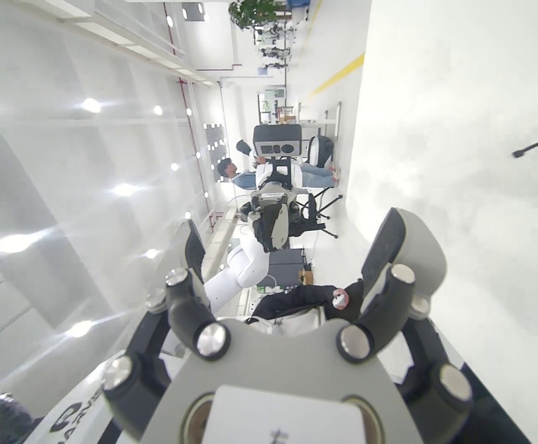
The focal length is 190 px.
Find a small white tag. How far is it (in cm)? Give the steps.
Pixel: (243, 415)
Opposite edges: (209, 414), (361, 414)
Size in pixels = 361 - 209 = 152 px
Physical size ≈ 3.6 cm
Depth = focal length × physical size / size in pixels = 190 × 3.6 / 152 = 4.5 cm
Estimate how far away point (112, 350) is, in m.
3.514
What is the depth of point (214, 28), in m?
5.593
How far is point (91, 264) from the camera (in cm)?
320.5
